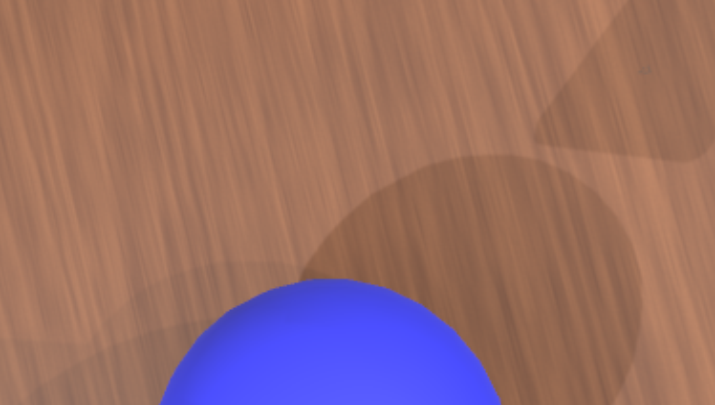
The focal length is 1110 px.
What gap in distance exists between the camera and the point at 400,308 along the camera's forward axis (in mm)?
200

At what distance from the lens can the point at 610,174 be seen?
0.754 ft

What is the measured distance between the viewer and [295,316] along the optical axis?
0.634 ft

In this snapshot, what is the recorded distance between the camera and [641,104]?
0.747 feet

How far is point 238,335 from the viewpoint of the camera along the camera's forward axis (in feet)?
0.637

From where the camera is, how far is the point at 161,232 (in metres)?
0.251

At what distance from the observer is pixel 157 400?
253 millimetres

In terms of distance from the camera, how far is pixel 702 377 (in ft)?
0.748
